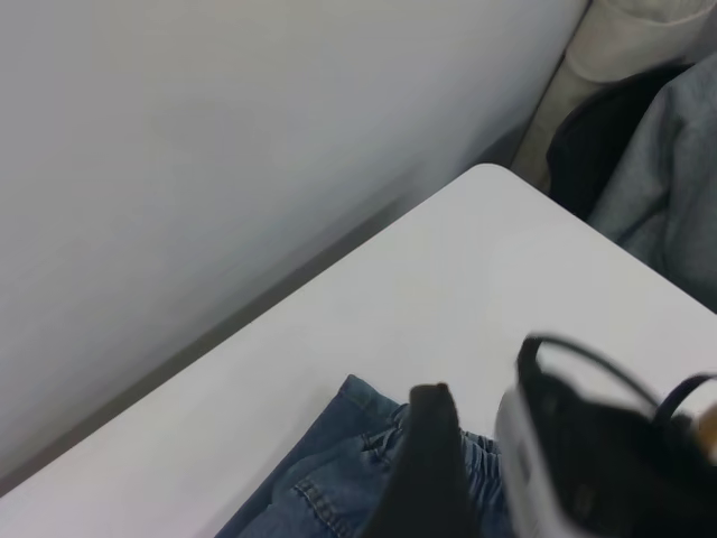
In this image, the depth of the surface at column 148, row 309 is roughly 0.589 meters.
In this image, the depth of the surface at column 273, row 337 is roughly 0.554 meters.
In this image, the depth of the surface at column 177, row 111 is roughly 0.442 meters.
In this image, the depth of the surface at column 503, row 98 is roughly 0.929 meters.
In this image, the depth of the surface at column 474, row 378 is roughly 0.557 meters.
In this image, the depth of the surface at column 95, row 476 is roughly 0.453 meters.
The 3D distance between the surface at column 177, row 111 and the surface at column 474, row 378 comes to 0.304 meters.
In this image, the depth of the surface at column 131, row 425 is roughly 0.481 meters.
